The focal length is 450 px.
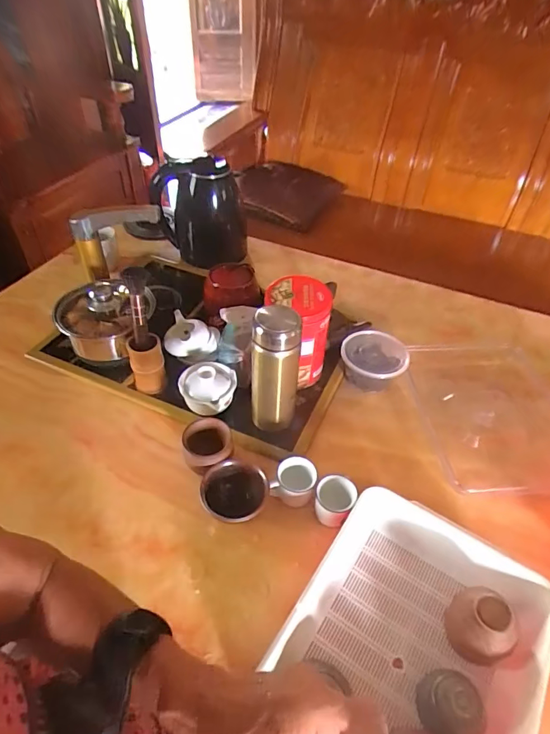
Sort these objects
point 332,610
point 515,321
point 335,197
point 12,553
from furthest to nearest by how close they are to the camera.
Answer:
1. point 335,197
2. point 515,321
3. point 332,610
4. point 12,553

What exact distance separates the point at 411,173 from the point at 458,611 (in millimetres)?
1405

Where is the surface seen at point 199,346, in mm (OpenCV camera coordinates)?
(-121, -33, 720)

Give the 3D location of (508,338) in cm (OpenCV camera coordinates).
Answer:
(45.5, -5.6, 87.1)

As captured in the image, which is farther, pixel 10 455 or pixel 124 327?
pixel 124 327

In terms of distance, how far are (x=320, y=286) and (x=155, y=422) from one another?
32.8cm

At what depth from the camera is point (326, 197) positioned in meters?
1.41

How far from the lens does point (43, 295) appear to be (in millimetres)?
853

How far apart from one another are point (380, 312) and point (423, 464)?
1.177 feet

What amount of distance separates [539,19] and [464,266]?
758mm

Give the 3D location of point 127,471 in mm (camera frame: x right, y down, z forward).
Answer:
(-210, 148, 638)

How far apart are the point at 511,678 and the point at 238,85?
224.1cm

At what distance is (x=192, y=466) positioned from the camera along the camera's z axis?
59.9 centimetres

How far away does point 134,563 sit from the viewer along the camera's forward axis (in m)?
0.56

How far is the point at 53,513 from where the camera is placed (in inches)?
22.48

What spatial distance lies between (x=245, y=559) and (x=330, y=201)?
1.17m

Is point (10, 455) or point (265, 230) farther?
point (265, 230)

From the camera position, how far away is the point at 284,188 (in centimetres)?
133.3

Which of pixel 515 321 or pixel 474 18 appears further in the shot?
pixel 474 18

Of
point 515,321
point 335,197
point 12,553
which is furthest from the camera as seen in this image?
point 335,197

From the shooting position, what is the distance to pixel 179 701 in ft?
0.93

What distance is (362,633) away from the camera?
516mm

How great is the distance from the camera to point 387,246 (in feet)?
4.99
